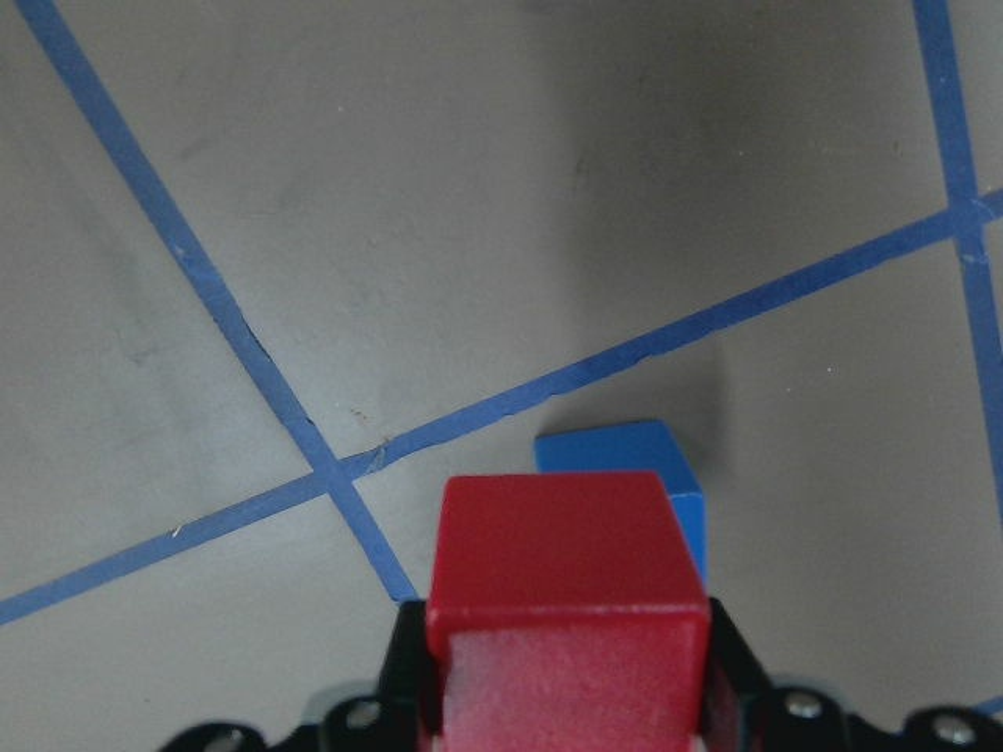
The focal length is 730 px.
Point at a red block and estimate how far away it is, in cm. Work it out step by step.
Pixel: (569, 618)
Edge pixels: (428, 612), (707, 612)
Size in pixels = 707 - 428 = 279 px
True size ≈ 4.8 cm
Distance = focal length · true size / size in pixels = 730 · 4.8 / 279 = 12.6 cm
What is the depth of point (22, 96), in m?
0.213
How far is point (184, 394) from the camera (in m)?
0.253
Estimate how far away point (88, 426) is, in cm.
25.6
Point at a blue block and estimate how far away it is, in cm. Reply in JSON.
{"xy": [643, 445], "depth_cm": 25.2}
